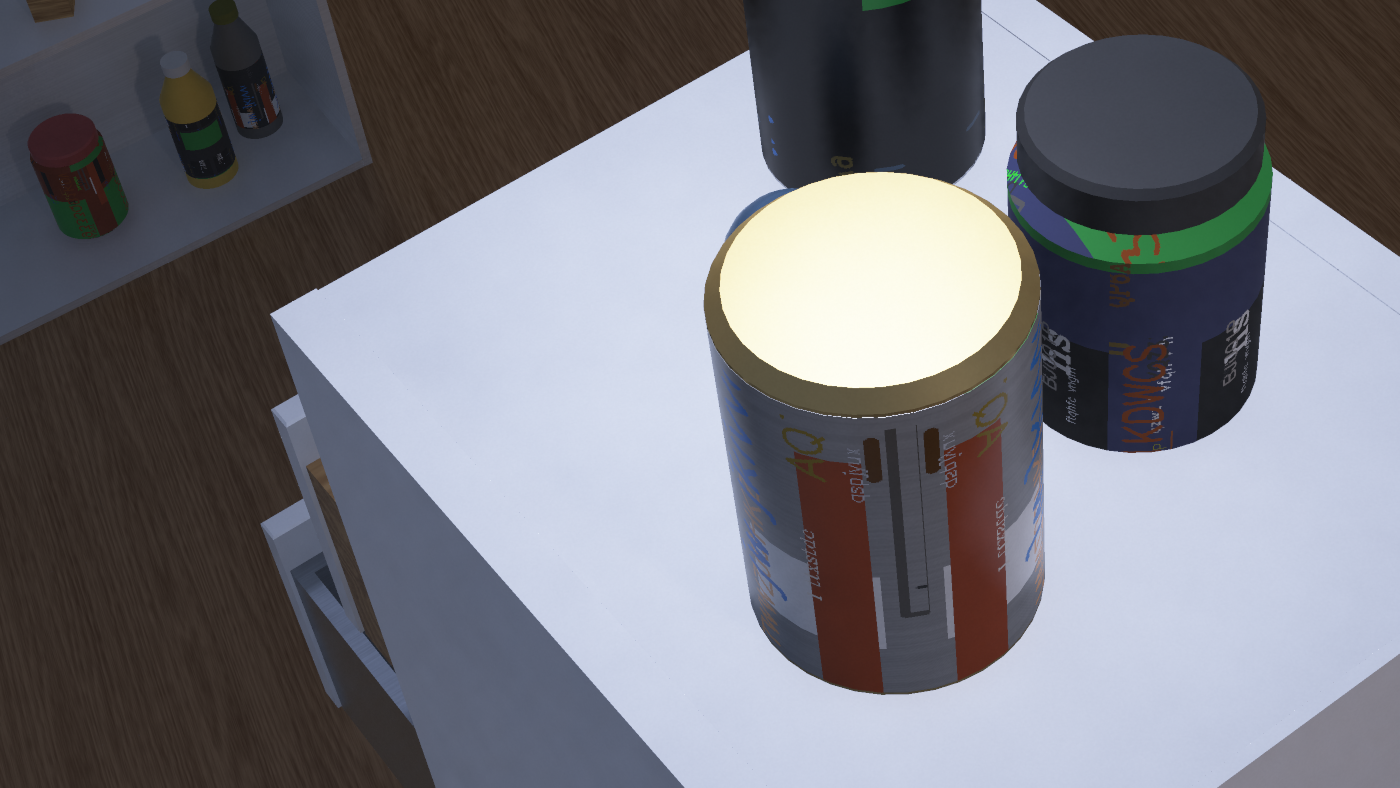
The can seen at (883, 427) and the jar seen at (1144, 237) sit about 10.0 centimeters from each other.
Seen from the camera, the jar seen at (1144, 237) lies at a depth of 57.9 centimeters.
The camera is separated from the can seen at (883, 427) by 51.8 centimeters.
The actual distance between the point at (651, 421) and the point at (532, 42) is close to 224.4 centimeters.
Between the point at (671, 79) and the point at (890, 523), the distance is 228.1 centimeters.
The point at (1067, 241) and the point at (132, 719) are 182.4 centimeters apart.
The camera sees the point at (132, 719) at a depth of 227.0 centimeters.
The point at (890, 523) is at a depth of 54.2 centimeters.
